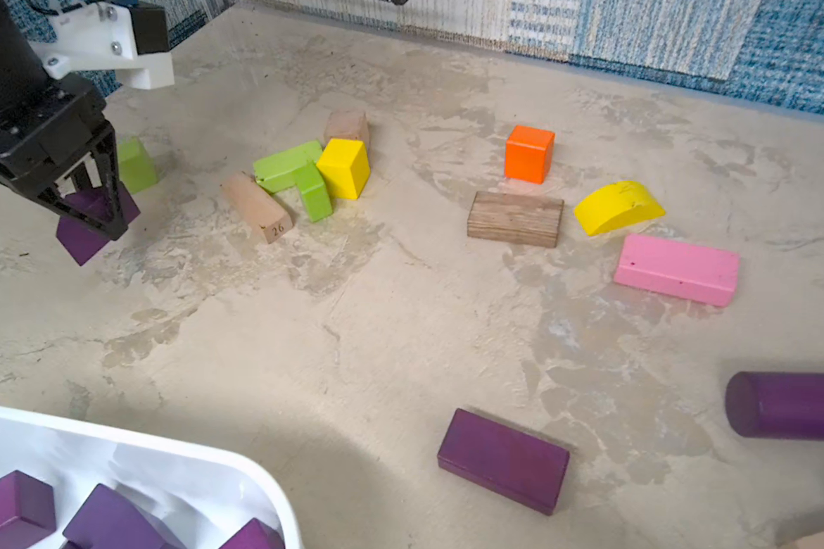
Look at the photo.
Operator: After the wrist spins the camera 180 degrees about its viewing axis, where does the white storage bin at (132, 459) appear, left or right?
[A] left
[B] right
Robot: [B] right
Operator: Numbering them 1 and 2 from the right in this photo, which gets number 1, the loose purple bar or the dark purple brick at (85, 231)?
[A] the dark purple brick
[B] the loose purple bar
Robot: [B] the loose purple bar
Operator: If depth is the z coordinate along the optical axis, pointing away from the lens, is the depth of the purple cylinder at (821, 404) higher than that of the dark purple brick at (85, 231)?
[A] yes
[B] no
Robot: [B] no
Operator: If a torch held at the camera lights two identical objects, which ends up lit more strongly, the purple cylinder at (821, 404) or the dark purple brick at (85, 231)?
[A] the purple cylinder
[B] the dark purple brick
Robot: [A] the purple cylinder
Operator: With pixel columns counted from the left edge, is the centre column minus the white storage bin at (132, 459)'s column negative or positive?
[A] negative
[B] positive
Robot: [B] positive
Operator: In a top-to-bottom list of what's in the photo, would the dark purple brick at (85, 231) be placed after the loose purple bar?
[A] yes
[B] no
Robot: [B] no
